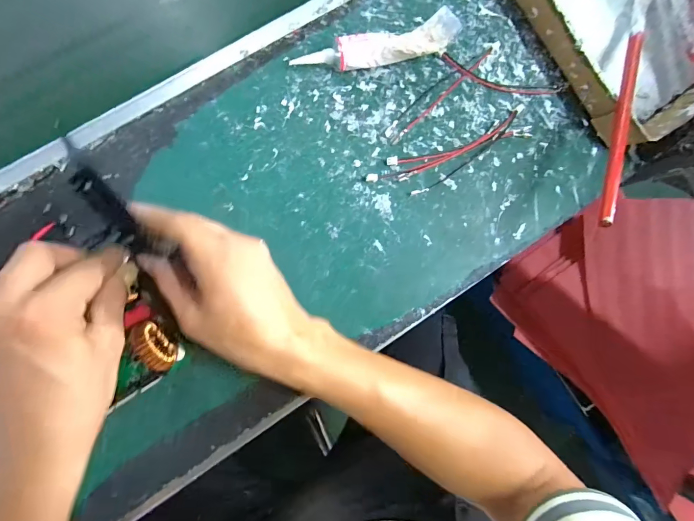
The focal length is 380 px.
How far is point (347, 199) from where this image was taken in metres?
0.329

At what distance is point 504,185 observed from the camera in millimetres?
348

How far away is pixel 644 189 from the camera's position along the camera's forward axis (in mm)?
864

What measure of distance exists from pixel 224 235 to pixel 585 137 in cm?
34.2

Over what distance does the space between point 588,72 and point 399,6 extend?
0.583 feet

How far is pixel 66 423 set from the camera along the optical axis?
0.209m

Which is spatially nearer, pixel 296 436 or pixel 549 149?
pixel 549 149

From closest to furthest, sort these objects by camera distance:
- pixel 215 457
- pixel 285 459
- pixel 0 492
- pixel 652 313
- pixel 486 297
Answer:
pixel 0 492 → pixel 215 457 → pixel 486 297 → pixel 652 313 → pixel 285 459

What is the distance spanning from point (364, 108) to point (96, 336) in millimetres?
266

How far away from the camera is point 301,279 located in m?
0.319

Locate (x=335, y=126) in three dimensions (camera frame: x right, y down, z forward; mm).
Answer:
(-10, -117, 330)

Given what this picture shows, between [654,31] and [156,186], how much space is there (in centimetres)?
49.5

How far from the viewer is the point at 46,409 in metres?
0.201

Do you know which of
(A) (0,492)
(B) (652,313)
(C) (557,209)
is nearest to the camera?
(A) (0,492)

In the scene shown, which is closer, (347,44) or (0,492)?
(0,492)

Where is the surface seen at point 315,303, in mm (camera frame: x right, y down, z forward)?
(-27, 36, 320)

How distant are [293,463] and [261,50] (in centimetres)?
106.0

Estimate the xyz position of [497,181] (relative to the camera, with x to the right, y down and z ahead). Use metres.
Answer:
(0.137, -0.072, 0.347)

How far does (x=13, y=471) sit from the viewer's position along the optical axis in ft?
0.659

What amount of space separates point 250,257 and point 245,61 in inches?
7.26

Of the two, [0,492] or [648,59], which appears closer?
[0,492]

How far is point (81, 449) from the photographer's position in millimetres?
219

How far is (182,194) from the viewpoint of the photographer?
0.312 metres
